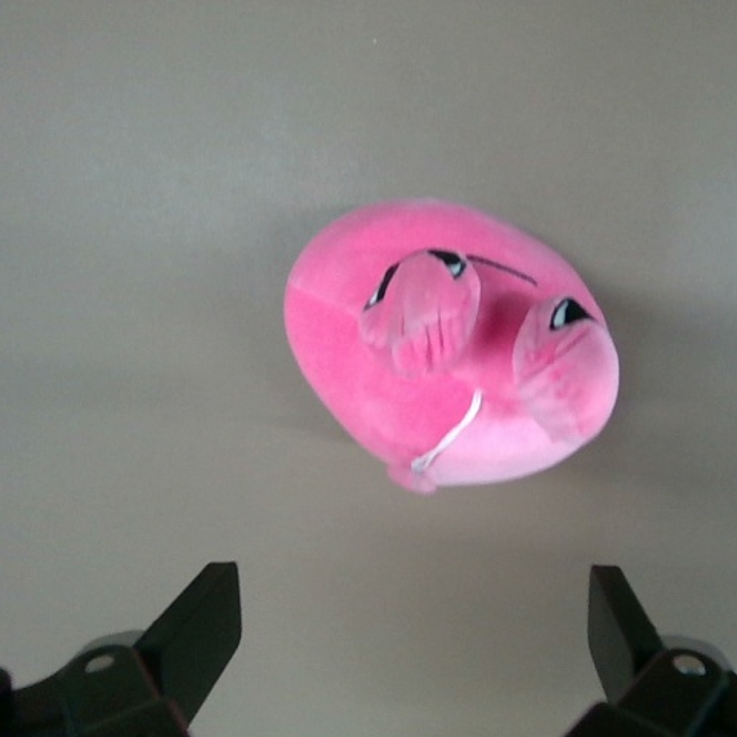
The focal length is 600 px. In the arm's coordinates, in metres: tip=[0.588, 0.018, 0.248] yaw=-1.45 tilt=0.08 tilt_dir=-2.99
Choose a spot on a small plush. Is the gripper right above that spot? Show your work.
Small plush: at (452, 341)
Spot straight below the gripper: (429, 462)
Gap right in the image ≈ 0.012 m
Gap up in the image ≈ 0.065 m
Image right, in the arm's axes = (cos(yaw), sin(yaw)) = (cos(-1.45), sin(-1.45)) = (0.121, -0.993)
Image up, in the arm's axes = (-sin(yaw), cos(yaw)) = (0.993, 0.121)
Move = gap right × image right + gap up × image up = 0.012 × (0.121, -0.993) + 0.065 × (0.993, 0.121) = (0.066, -0.004) m
Goal = tip + move = (0.588, 0.018) + (0.066, -0.004) = (0.654, 0.014) m
Distance to move = √(0.066² + (-0.004)²) = 0.066 m
Lined up (within 0.02 m)? 0.066 ≥ 0.02, so no
